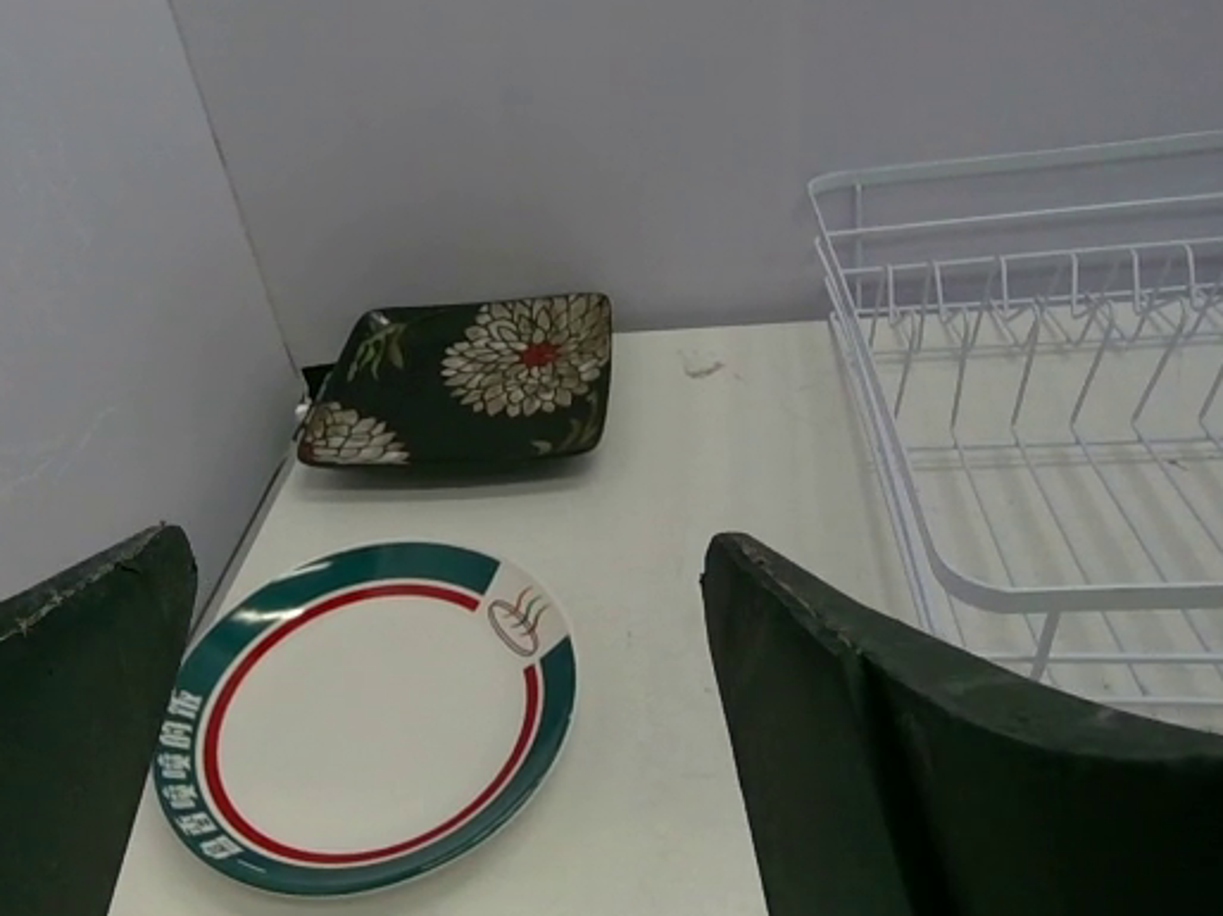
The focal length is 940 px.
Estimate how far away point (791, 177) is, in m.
0.615
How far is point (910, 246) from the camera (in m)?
0.622
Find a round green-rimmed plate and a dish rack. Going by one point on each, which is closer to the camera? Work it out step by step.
Round green-rimmed plate: at (365, 722), depth: about 43.5 cm
Dish rack: at (1043, 317), depth: about 60.4 cm
Compare the depths: 43.5 < 60.4
Closer to the camera: round green-rimmed plate
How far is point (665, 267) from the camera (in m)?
0.668
